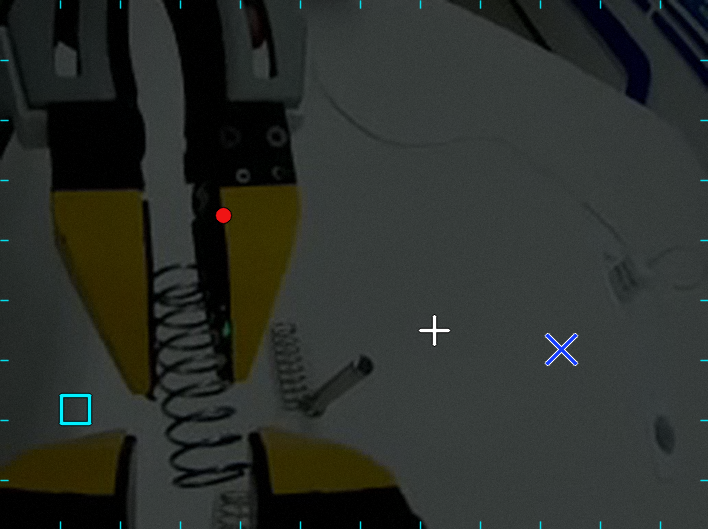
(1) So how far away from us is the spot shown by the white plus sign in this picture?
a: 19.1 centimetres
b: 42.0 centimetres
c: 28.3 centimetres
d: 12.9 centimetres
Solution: b
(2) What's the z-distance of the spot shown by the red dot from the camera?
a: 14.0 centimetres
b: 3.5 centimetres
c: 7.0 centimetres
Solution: a
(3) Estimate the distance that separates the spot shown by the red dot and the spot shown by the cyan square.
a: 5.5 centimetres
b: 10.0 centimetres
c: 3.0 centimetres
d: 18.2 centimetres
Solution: d
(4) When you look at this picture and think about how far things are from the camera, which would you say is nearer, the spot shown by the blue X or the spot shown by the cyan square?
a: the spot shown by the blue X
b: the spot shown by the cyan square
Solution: b
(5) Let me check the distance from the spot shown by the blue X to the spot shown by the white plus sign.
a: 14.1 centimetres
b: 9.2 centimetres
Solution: a
